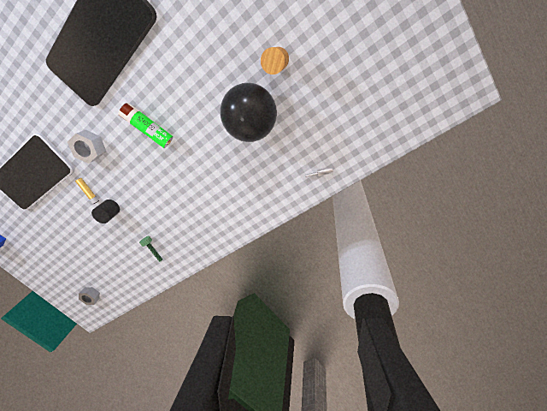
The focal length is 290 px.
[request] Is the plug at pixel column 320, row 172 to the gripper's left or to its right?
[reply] right
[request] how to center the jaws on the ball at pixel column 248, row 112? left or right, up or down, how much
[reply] left: 0.042 m, up: 0.080 m
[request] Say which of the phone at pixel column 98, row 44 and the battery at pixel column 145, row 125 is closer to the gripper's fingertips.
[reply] the battery
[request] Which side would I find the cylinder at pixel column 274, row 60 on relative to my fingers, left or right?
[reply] left
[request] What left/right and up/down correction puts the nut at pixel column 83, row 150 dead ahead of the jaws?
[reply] left: 0.296 m, up: 0.017 m
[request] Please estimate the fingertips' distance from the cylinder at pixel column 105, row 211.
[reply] 0.416 m
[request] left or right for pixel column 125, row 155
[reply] left
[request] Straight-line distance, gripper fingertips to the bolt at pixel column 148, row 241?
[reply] 0.412 m
